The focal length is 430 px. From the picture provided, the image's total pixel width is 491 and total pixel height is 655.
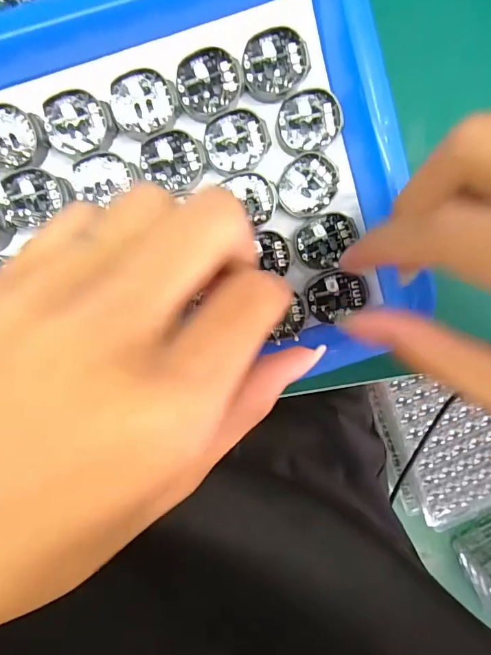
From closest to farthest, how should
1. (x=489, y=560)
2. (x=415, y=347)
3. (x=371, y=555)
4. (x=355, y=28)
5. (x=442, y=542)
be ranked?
(x=415, y=347) < (x=355, y=28) < (x=371, y=555) < (x=489, y=560) < (x=442, y=542)

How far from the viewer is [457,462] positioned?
72.3 centimetres

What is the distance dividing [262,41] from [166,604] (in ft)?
0.85

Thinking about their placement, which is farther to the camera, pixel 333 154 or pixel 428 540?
pixel 428 540

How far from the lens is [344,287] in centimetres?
20.1

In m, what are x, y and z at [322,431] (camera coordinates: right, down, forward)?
(0.060, 0.080, 0.330)

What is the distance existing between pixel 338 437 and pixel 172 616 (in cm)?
17.9

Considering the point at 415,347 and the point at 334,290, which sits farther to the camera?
the point at 334,290

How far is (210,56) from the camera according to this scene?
181 mm

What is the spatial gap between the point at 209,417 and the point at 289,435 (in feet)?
0.75

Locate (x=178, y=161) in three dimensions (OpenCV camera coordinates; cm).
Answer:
(-3.0, -7.4, 18.9)

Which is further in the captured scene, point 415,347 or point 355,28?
point 355,28

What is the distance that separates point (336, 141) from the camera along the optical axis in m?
0.20

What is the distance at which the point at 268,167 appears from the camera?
191mm

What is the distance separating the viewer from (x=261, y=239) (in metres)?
0.20

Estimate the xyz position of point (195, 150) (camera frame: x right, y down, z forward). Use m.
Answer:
(-0.022, -0.078, 0.188)

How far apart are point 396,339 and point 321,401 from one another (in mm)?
203

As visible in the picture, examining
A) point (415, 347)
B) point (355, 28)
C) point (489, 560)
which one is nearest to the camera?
point (415, 347)

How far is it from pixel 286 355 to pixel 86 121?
0.13m

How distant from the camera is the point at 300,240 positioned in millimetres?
199

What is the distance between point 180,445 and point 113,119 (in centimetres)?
15.0

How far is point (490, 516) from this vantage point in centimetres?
101.3

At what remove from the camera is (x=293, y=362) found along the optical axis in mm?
148
